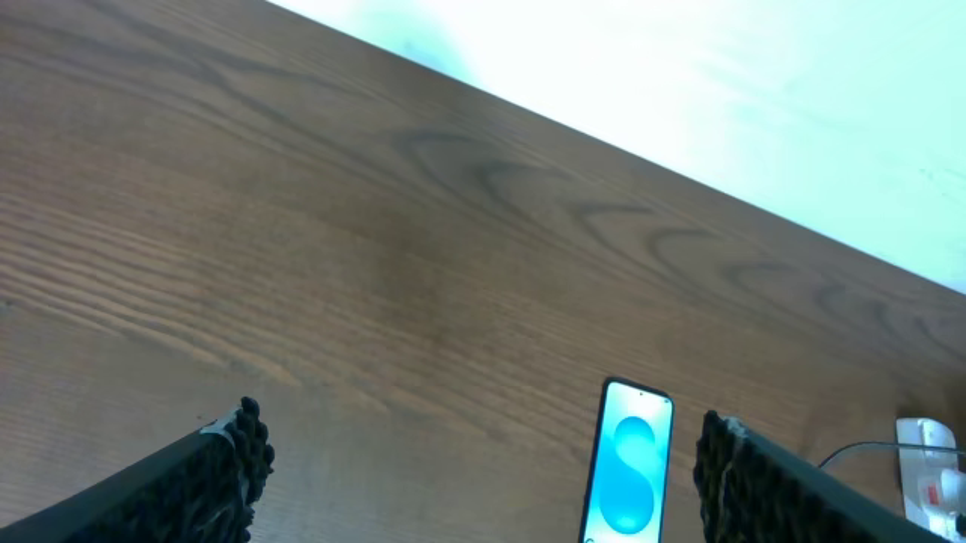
Q: In the left-right direction, how far is the phone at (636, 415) from the fingers?
A: right by 14.3 centimetres
Q: Project the fingertip-to-phone vector onto the approach axis: how long is it?
A: ~29.0 centimetres
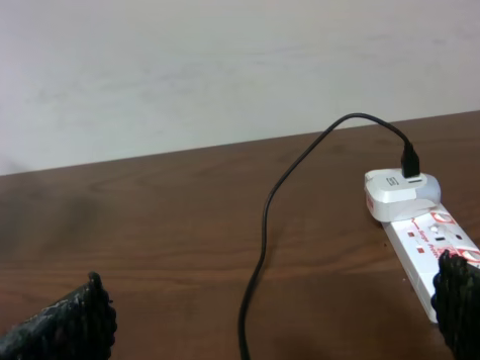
Q: In the left-right direction, how far is the white plug at (400, 197) from the fingers?
A: right by 13.5 centimetres
Q: Project the fingertip-to-white plug at (400, 197) vector onto the approach axis: how long is it?
A: ~21.4 centimetres
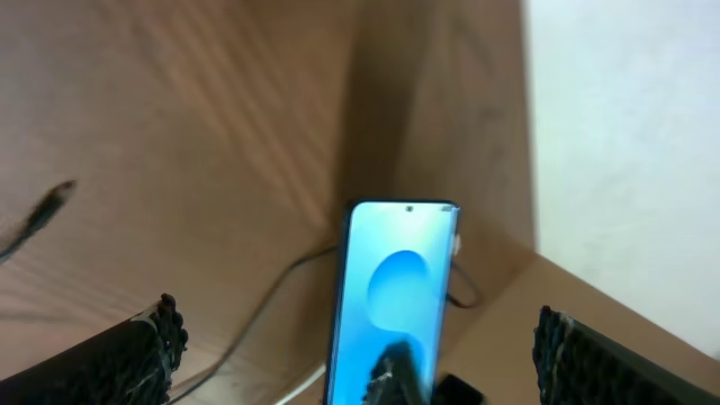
Q: In the left-right direction, how far is the phone at (396, 246) from the fingers?
A: right by 1.8 centimetres
Q: Project the fingertip-to-phone at (396, 246) vector onto the approach axis: how long is it?
A: ~9.0 centimetres
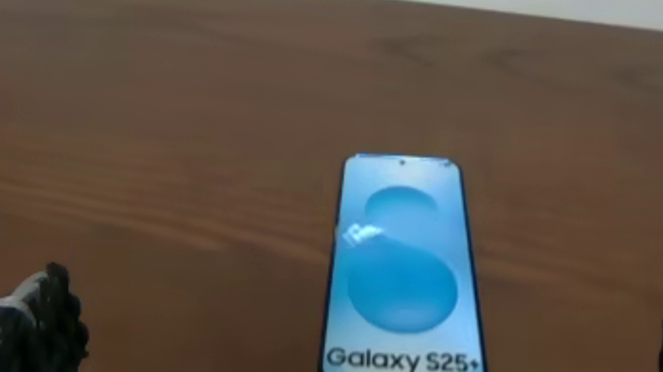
Q: In the left-right direction, how far is the phone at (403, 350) from the fingers?
A: right by 1.3 centimetres
Q: Project the fingertip-to-phone vector onto the approach axis: how long is it?
A: ~13.3 centimetres
